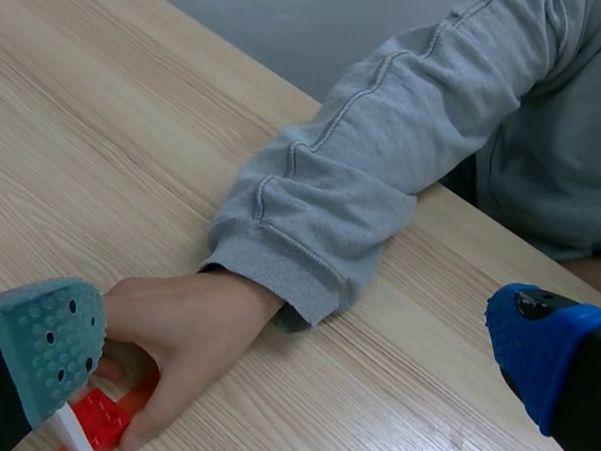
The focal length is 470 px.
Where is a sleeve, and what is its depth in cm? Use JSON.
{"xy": [311, 210], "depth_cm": 33.8}
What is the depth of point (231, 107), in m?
0.506
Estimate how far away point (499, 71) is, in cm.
39.2
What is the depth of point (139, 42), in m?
0.542
